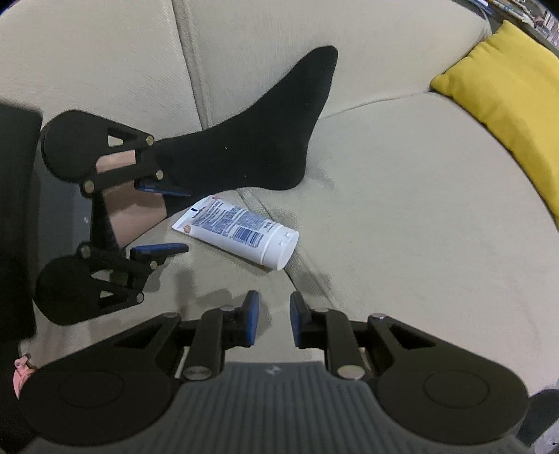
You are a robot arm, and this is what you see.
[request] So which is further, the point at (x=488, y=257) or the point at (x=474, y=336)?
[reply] The point at (x=488, y=257).
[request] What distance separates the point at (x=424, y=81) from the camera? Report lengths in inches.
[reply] 16.6 in.
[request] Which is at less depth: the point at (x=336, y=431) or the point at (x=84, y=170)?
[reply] The point at (x=336, y=431).
